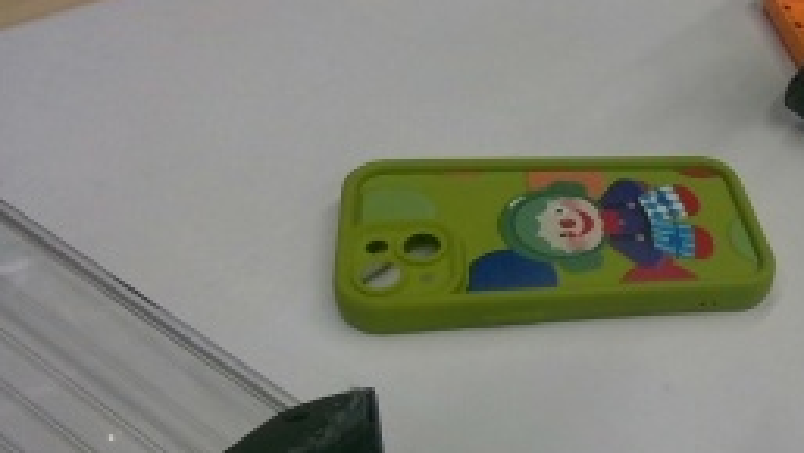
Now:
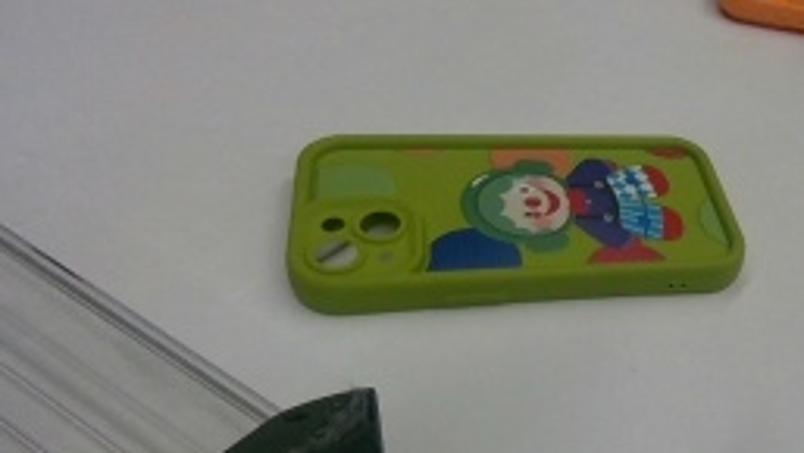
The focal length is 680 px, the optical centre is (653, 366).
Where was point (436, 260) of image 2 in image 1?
[475, 281]
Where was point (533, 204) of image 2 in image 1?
[568, 225]
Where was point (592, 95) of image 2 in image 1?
[623, 117]
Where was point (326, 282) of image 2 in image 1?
[371, 303]
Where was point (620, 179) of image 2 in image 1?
[652, 199]
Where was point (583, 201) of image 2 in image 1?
[616, 221]
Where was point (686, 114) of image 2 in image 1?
[715, 134]
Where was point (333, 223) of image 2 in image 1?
[376, 245]
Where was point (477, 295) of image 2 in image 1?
[514, 314]
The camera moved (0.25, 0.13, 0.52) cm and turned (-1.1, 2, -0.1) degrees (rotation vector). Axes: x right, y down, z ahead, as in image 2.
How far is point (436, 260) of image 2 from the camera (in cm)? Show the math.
Match in image 1: (475, 281)
Lens distortion: small
Corrected for the turn = (475, 281) rotated by (1.1, -2, 0.1) degrees = (449, 266)
Shift in x = 449 - 436 = 13 px
Pixels from centre = 449 - 653 = -204 px
Depth = (focal length * move right - pixels from centre * move ahead) / shift = (680 * 0.25 - (-204) * 0.52) / 13 = (170 - (-106.08)) / 13 = 276.08 / 13 = 21.2 cm
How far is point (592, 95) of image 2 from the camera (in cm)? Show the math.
Match in image 1: (623, 117)
Lens distortion: small
Corrected for the turn = (623, 117) rotated by (1.1, -2, 0.1) degrees = (599, 101)
Shift in x = 599 - 592 = 7 px, too small to triangulate
Depth by eye ≈ 30.8 cm
